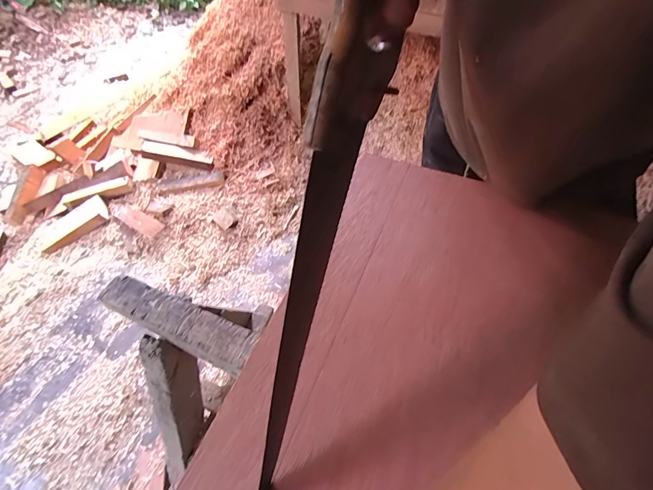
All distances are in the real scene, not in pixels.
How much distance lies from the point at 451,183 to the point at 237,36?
4.946 ft

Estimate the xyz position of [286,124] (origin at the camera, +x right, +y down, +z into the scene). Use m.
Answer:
(-0.192, -0.583, 1.773)

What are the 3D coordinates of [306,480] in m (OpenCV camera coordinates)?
(-0.019, 0.219, 0.340)

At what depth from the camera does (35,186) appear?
5.479 feet

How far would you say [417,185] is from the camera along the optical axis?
1.814 ft

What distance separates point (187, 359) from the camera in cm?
57.8

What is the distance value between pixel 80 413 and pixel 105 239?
0.69 metres

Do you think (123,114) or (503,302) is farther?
(123,114)

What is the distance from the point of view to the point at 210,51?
1.71 meters

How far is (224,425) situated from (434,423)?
0.693 feet

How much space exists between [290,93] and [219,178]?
49.8cm

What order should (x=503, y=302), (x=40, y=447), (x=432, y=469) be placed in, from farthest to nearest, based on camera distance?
1. (x=40, y=447)
2. (x=503, y=302)
3. (x=432, y=469)

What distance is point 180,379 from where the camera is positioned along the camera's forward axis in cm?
56.8

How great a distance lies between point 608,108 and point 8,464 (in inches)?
58.64

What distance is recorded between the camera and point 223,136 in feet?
5.58

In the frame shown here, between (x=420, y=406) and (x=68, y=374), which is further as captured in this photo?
(x=68, y=374)

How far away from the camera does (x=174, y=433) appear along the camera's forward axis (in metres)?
0.60

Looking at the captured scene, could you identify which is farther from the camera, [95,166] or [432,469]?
[95,166]

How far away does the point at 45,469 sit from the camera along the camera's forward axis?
101.2cm

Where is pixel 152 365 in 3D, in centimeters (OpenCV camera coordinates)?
(-25.1, 17.4, 52.9)

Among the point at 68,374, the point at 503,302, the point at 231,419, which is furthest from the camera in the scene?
the point at 68,374

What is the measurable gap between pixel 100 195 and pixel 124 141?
0.33 m

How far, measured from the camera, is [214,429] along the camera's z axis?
0.37 meters
